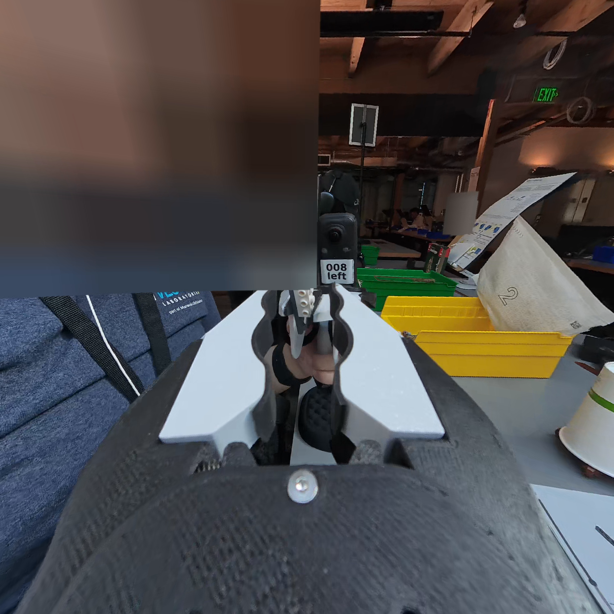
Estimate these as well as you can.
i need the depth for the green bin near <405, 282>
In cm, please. 76.9
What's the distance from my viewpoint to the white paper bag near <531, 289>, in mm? 506
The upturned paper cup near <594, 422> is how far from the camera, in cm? 30.1
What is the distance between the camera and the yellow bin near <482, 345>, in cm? 46.5
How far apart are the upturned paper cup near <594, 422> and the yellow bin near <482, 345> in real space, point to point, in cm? 17.7
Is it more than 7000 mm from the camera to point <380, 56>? No.
